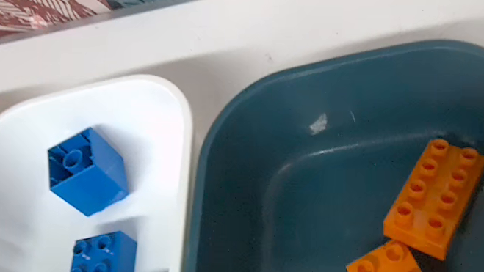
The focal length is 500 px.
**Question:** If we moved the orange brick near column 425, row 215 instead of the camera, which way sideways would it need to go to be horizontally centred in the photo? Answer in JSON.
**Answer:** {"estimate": "left"}

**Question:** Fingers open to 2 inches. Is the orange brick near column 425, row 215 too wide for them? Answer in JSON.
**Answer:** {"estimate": false}

